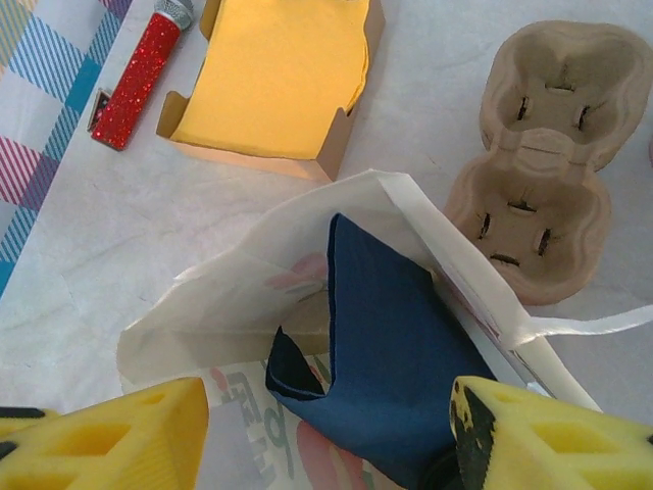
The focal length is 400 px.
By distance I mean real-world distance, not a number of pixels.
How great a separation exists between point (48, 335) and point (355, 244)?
51.9 centimetres

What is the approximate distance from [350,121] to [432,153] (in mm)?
93

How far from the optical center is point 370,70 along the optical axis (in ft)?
1.47

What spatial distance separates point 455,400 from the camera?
3.58 inches

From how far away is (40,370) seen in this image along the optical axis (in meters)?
0.50

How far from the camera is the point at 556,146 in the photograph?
28.6 centimetres

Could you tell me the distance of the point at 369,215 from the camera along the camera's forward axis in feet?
0.51

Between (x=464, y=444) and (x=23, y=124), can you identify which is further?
(x=23, y=124)

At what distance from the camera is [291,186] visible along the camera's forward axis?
448 mm

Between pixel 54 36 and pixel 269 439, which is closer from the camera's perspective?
pixel 269 439

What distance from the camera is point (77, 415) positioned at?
0.07 m

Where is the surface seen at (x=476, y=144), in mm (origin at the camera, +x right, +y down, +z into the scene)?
(152, -100, 392)

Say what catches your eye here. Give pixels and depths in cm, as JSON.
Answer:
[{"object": "cardboard tray", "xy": [335, 144], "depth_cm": 40.6}]

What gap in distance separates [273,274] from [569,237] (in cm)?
22.4

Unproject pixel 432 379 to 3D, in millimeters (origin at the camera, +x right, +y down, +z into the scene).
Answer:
(54, 65, 196)

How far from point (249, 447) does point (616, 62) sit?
0.36m

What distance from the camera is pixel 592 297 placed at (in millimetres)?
331

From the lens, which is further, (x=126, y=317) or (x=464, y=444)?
(x=126, y=317)
